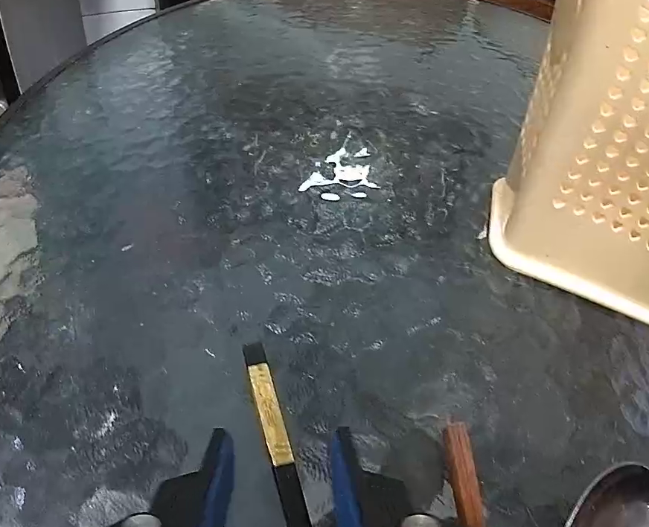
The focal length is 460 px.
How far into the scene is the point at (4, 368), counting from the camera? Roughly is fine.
0.13 metres.
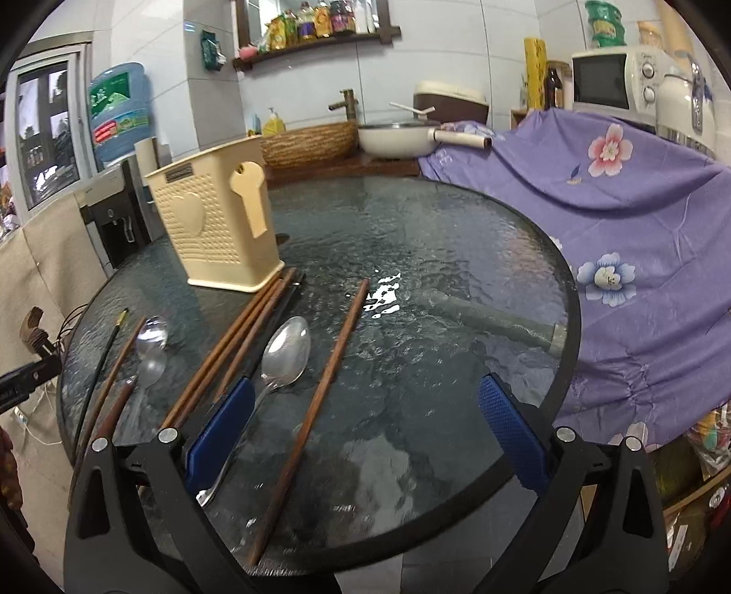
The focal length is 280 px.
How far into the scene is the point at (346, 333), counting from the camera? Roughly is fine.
0.22 metres.
